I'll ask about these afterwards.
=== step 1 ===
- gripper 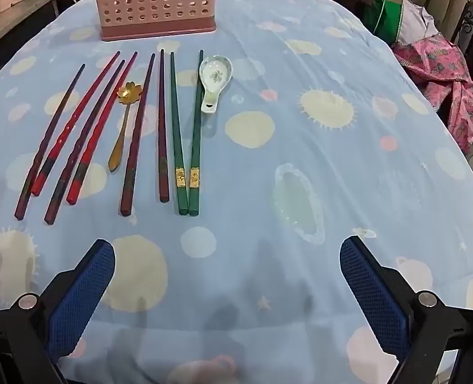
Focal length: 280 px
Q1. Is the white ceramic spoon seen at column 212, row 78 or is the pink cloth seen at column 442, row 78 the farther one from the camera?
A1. The pink cloth.

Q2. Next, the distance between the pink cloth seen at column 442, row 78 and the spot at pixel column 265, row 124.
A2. 84.3 cm.

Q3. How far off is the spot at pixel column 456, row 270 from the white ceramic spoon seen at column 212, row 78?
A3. 31.0 cm.

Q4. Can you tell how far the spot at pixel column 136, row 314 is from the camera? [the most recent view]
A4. 15.5 cm.

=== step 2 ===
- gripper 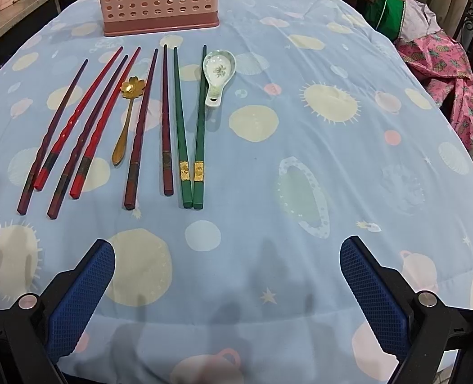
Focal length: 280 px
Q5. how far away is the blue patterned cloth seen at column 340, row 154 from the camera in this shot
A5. 23.3 cm.

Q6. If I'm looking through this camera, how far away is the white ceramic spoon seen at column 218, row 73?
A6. 28.7 cm.

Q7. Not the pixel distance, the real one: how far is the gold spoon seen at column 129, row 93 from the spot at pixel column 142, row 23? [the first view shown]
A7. 16.3 cm.

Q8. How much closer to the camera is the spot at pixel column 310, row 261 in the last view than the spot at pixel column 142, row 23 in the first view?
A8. 16.1 cm.

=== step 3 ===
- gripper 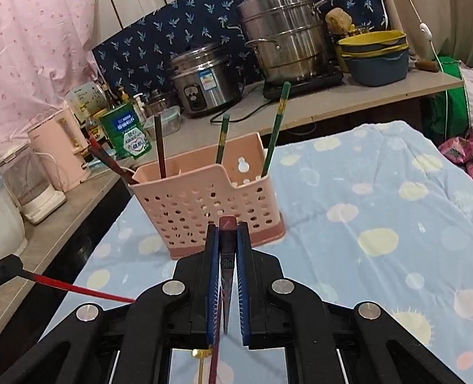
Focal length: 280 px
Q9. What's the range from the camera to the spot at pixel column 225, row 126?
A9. 29.5 cm.

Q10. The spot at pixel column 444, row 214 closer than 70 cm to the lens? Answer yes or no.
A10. Yes.

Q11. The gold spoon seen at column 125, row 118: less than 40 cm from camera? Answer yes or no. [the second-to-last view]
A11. Yes.

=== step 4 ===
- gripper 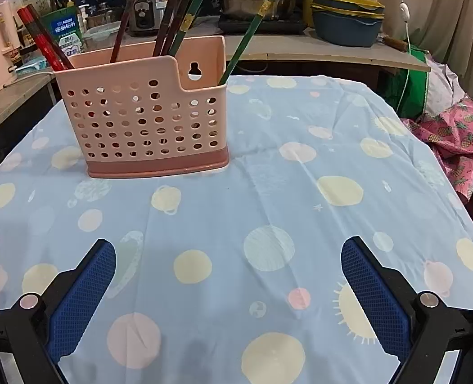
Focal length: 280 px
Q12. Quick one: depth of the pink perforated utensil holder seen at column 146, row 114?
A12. 26.9 cm.

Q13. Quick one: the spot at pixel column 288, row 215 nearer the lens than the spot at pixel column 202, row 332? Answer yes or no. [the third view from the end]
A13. No.

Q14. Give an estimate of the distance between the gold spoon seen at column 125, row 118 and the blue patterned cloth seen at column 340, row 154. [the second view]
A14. 20.2 cm.

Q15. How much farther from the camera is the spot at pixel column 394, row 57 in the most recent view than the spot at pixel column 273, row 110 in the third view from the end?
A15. 38.2 cm.

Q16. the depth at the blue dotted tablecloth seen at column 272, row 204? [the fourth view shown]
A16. 28.7 cm.

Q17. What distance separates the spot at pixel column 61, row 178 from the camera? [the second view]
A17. 20.2 cm.

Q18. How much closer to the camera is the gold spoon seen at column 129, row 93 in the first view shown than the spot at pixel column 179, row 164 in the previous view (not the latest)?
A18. 13.1 cm.

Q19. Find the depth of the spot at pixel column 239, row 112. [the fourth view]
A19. 42.9 cm.

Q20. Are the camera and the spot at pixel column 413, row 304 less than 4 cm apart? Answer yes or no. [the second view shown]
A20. No.

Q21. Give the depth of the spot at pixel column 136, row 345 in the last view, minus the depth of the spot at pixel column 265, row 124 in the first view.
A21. -7.3 cm.

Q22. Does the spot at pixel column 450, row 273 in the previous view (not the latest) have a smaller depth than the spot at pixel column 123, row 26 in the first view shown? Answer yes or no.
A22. Yes.

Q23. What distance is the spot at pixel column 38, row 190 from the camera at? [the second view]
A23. 19.6 cm.

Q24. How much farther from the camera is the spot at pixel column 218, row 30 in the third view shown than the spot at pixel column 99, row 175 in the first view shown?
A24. 88.3 cm.

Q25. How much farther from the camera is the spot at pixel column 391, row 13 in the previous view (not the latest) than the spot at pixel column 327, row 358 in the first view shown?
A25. 68.2 cm.

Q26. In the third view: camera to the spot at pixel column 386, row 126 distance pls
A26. 56.1 cm.

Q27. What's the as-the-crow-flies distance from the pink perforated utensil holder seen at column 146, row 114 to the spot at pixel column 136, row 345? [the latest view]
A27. 21.8 cm.

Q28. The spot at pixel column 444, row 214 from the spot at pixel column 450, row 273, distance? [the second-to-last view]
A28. 10.1 cm.

